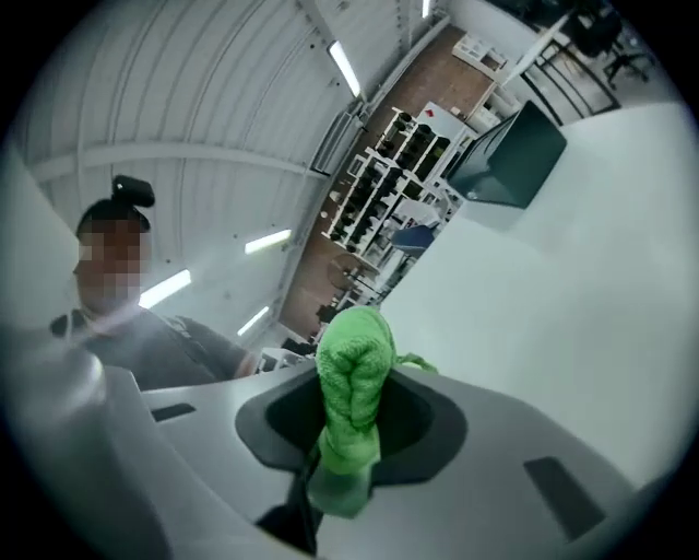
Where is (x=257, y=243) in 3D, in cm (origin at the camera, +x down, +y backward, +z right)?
(-62.1, -249.4, -161.6)

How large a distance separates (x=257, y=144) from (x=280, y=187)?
1034 millimetres

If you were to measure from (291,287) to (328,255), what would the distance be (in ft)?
6.33

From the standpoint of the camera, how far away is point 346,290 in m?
4.62

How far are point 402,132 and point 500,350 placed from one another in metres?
3.75

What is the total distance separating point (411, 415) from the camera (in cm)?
7.6

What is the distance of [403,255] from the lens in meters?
1.26

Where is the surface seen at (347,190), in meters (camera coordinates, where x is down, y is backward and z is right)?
(-2.000, -3.411, -0.132)

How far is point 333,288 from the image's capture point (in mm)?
4990

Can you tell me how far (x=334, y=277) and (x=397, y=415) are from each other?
4581 millimetres

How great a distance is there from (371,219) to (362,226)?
0.27 metres

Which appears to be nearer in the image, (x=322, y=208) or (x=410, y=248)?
(x=410, y=248)

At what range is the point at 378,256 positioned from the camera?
3.61 m

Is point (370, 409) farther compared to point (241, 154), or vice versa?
point (241, 154)

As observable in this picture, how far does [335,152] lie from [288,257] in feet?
10.35

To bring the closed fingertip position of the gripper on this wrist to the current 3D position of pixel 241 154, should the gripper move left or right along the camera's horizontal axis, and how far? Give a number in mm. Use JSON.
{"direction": "left", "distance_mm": 1280}

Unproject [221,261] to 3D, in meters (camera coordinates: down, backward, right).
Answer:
(-0.320, -2.391, -2.293)

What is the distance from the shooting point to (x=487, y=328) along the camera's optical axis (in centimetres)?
14.0

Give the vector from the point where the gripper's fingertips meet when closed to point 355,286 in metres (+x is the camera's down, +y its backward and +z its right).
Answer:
(0.103, -4.480, 0.056)

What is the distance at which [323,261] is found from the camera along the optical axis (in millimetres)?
4708

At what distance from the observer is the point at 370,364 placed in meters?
0.08

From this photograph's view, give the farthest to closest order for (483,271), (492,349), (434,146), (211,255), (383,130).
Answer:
(383,130)
(434,146)
(211,255)
(483,271)
(492,349)

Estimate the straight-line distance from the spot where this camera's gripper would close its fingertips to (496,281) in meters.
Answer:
0.19

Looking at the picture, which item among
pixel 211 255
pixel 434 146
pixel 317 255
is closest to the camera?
pixel 211 255

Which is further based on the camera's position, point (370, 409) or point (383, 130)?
point (383, 130)

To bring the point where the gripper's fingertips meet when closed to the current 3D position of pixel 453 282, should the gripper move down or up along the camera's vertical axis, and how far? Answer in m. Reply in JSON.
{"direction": "up", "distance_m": 0.049}

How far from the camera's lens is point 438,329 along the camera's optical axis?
0.22 m
